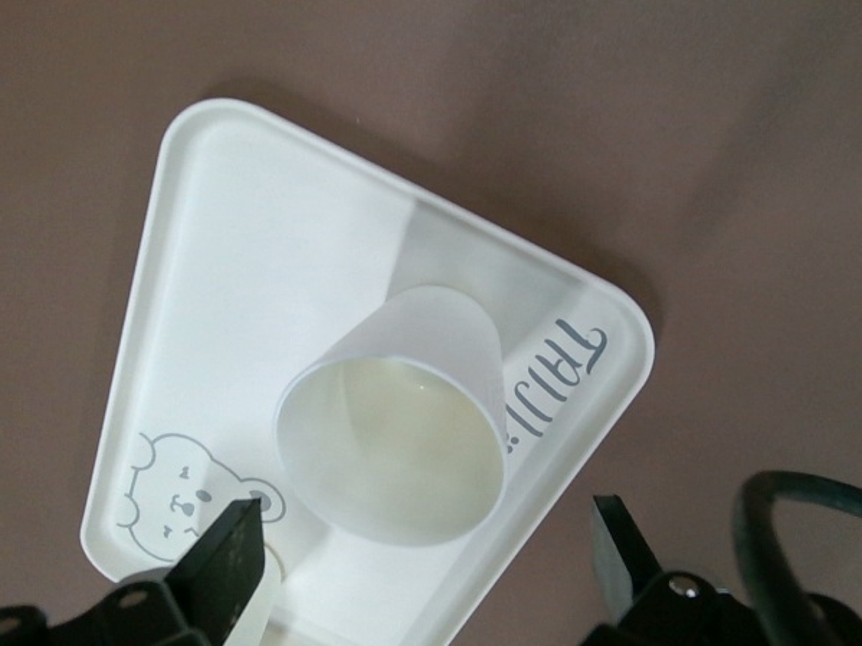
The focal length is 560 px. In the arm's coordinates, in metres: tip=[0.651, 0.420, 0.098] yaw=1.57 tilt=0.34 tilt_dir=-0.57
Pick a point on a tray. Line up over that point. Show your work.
Tray: at (218, 229)
Spot straight below the gripper: (477, 352)
Offset right in the image ≈ -0.114 m
Offset up in the image ≈ 0.054 m
Image right, in the arm's axes = (cos(yaw), sin(yaw)) = (cos(1.57), sin(1.57)) = (0.001, 1.000)
Image up, in the arm's axes = (-sin(yaw), cos(yaw)) = (-1.000, 0.001)
Move = offset right × image right + offset up × image up = -0.114 × (0.001, 1.000) + 0.054 × (-1.000, 0.001) = (-0.054, -0.114) m
Goal = tip + move = (0.651, 0.420) + (-0.054, -0.114) = (0.597, 0.306) m
Distance to move = √((-0.054)² + (-0.114)²) = 0.126 m
Lined up before moving (within 0.02 m)? 0.126 ≥ 0.02, so no
